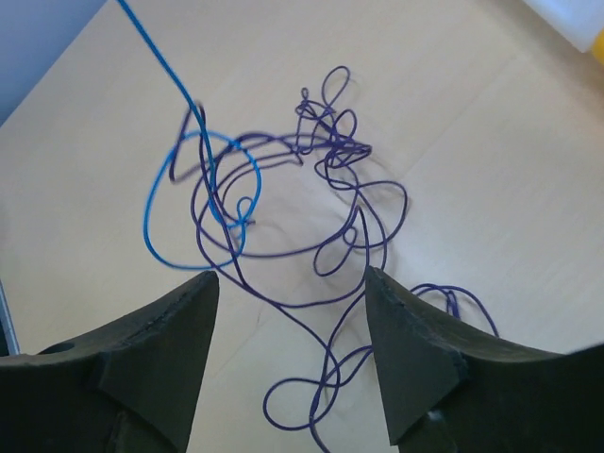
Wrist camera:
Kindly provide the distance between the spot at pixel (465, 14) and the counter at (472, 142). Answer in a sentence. I'd say 103 mm.
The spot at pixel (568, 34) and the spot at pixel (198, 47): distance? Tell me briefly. Approximately 323 mm.
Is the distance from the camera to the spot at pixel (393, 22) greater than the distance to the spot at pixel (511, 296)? Yep
